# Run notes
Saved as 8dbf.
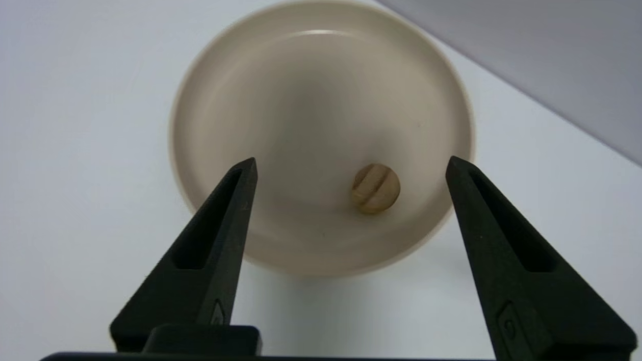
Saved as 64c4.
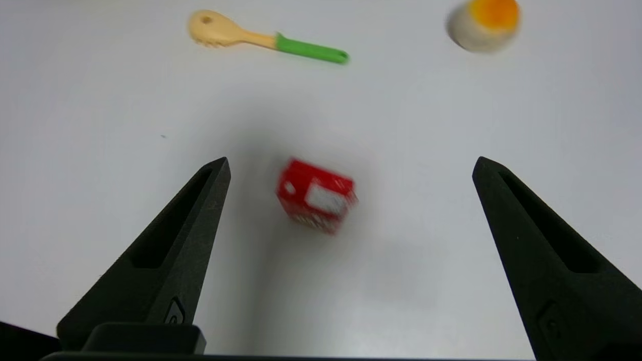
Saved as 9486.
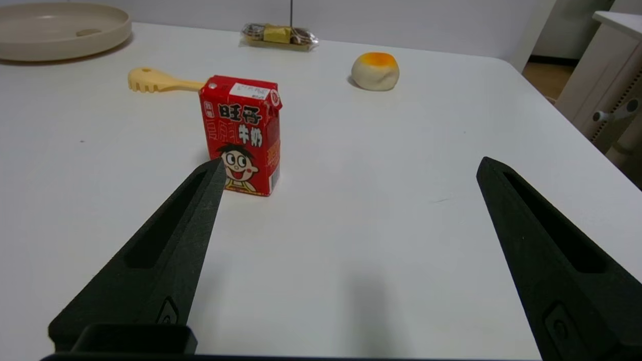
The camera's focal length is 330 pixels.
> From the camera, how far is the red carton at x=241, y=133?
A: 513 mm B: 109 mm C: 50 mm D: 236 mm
D: 236 mm
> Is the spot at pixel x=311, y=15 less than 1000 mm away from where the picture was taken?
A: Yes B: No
A: Yes
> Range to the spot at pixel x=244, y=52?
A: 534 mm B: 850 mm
A: 534 mm
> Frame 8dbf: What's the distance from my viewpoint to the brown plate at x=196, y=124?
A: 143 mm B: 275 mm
B: 275 mm
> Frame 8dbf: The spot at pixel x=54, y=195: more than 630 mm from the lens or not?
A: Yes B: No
B: No
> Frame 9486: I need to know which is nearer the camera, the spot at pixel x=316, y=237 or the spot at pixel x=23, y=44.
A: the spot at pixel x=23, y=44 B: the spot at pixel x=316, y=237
B: the spot at pixel x=316, y=237
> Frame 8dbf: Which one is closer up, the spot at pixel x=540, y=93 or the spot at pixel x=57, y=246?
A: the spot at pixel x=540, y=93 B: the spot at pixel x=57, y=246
B: the spot at pixel x=57, y=246
